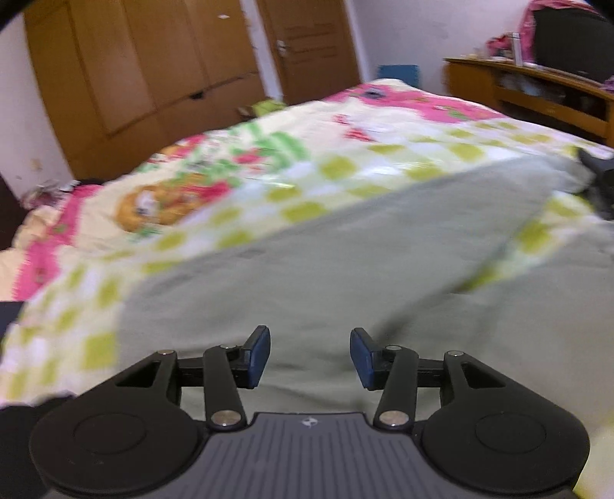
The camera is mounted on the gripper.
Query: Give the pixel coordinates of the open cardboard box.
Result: I don't see the open cardboard box anywhere in the frame.
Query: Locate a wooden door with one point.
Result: (307, 46)
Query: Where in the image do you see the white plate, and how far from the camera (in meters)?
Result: I don't see any white plate in this image.
